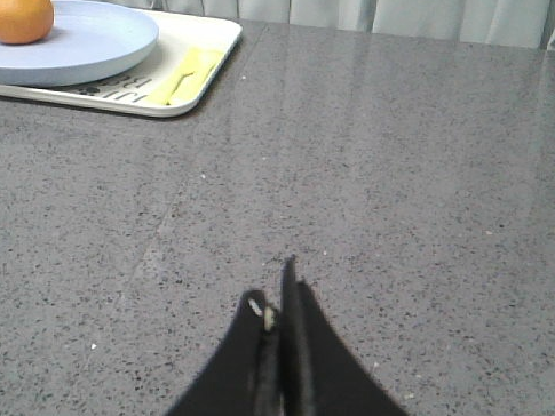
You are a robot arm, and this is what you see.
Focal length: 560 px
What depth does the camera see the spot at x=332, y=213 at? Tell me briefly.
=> 40.9 cm, roughly.
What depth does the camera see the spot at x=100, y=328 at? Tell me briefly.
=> 30.9 cm, roughly.
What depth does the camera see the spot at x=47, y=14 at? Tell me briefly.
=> 61.0 cm, roughly.
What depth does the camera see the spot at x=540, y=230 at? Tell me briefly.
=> 41.0 cm, roughly.
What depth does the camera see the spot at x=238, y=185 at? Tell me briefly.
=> 42.8 cm, roughly.
